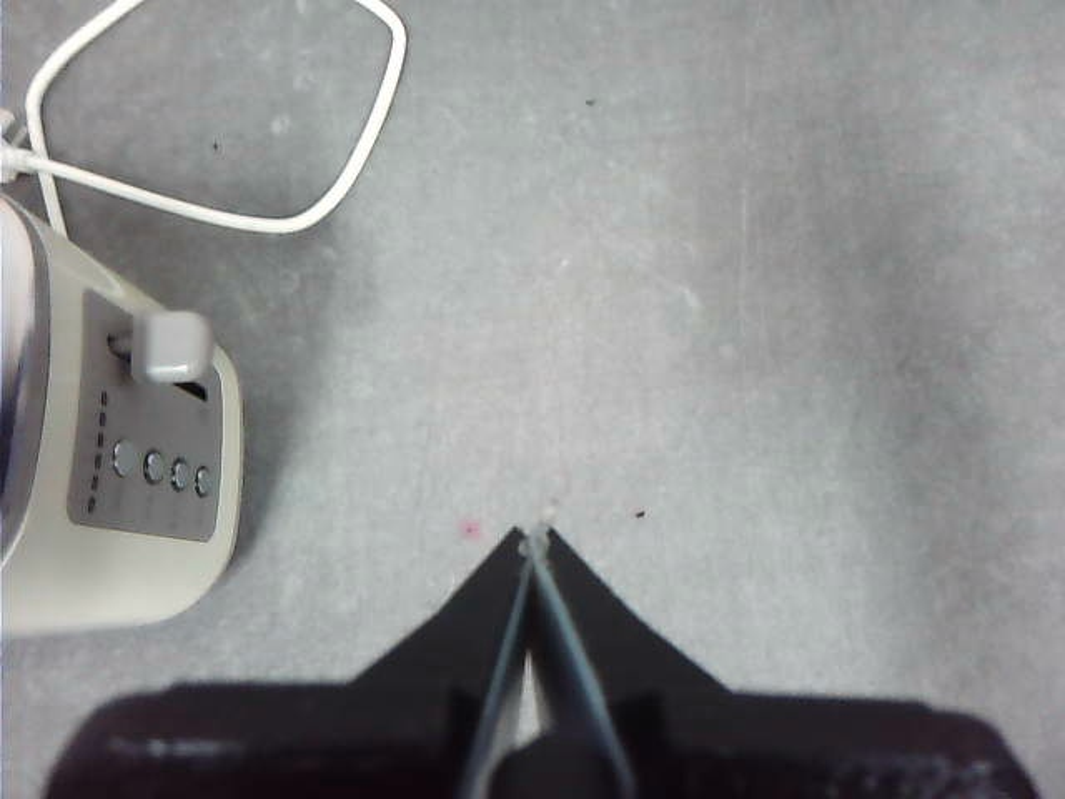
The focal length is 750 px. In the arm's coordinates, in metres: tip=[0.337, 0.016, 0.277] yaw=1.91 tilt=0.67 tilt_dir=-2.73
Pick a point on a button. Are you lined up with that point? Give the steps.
Button: at (153, 461)
Going straight down, the gripper lands at: (567, 599)
Offset right in the image ≈ -0.160 m
Offset up in the image ≈ 0.047 m
Image right, in the arm's axes = (cos(yaw), sin(yaw)) = (cos(1.91), sin(1.91)) = (-0.333, 0.943)
Image up, in the arm's axes = (-sin(yaw), cos(yaw)) = (-0.943, -0.333)
Move = offset right × image right + offset up × image up = -0.160 × (-0.333, 0.943) + 0.047 × (-0.943, -0.333) = (0.009, -0.167) m
New position = tip + move = (0.337, 0.016) + (0.009, -0.167) = (0.346, -0.151) m
Length of the move = √(0.009² + (-0.167)²) = 0.167 m
Lined up (within 0.02 m)? 0.167 ≥ 0.02, so no
